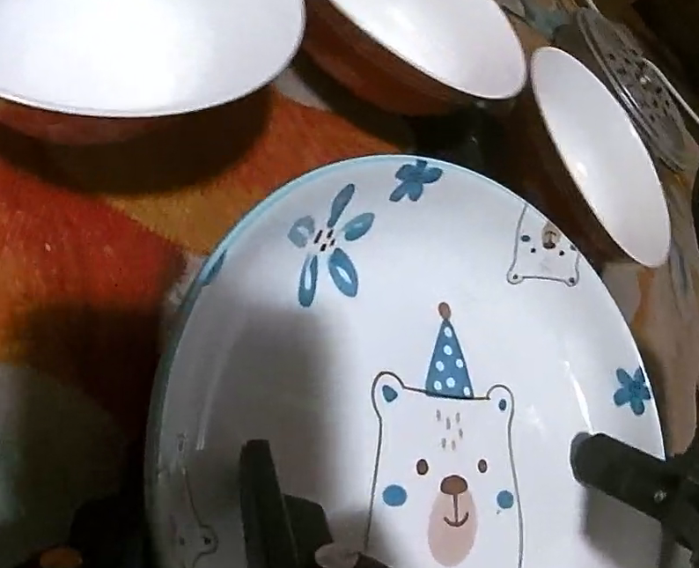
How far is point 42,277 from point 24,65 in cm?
6.7

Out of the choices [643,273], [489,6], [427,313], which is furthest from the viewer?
[643,273]

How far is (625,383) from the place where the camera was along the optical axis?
187mm

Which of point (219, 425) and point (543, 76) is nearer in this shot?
point (219, 425)

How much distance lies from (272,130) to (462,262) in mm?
79

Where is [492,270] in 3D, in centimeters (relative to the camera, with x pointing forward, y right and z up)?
(18.8, 5.1, 0.5)

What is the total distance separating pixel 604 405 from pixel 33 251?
20.2 cm

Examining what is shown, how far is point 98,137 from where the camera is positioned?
0.121 m

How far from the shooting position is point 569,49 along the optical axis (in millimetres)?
340

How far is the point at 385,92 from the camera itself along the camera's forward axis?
183 mm

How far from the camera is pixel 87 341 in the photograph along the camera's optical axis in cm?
12.8

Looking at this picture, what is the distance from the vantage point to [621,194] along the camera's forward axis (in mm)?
258

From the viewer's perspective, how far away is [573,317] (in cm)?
19.3

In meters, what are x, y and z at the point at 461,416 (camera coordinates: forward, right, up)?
(0.171, 0.038, -0.042)

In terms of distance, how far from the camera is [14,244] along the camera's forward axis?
0.124 meters

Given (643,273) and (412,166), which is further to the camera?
(643,273)

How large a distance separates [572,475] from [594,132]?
0.172 metres

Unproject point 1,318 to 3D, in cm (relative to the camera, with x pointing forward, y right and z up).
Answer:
(11.7, -8.8, -0.8)

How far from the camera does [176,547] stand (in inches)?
3.59

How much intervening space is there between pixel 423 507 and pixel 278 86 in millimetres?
153

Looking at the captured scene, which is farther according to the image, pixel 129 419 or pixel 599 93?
pixel 599 93

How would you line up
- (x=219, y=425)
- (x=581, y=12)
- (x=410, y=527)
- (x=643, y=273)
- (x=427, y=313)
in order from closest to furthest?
1. (x=219, y=425)
2. (x=410, y=527)
3. (x=427, y=313)
4. (x=643, y=273)
5. (x=581, y=12)

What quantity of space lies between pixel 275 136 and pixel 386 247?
0.184 ft
